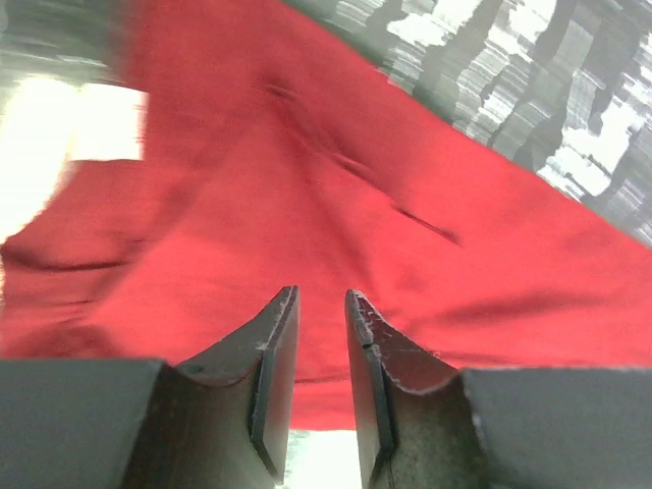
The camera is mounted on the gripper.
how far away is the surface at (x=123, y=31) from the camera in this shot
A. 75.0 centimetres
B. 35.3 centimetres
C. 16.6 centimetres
C.
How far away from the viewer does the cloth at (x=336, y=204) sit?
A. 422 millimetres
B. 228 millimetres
B.
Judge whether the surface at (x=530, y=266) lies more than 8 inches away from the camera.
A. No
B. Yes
B.
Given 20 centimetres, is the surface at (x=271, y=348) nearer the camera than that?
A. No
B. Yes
B.
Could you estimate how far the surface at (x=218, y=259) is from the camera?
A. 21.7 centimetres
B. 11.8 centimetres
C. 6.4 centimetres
A.
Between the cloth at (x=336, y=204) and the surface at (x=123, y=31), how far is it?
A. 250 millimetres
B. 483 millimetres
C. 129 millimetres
C.
